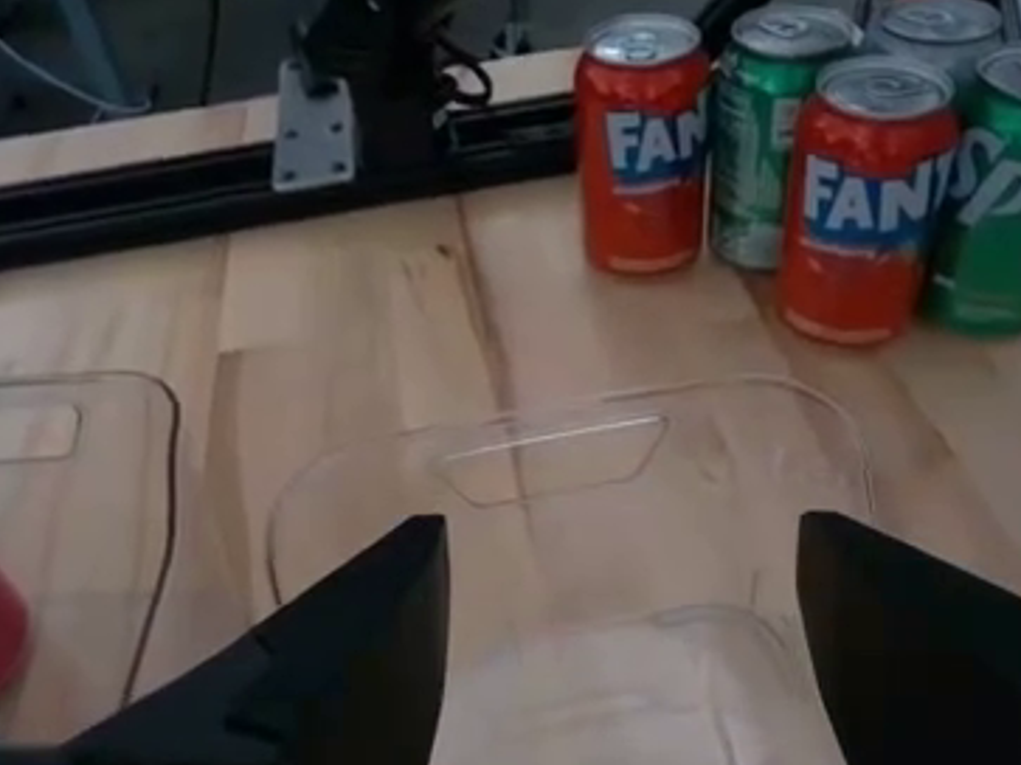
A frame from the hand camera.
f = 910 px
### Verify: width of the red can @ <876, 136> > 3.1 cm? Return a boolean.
true

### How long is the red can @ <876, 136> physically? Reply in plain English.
Probably 12.6 cm.

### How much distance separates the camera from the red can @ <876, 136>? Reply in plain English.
Roughly 36.0 cm.

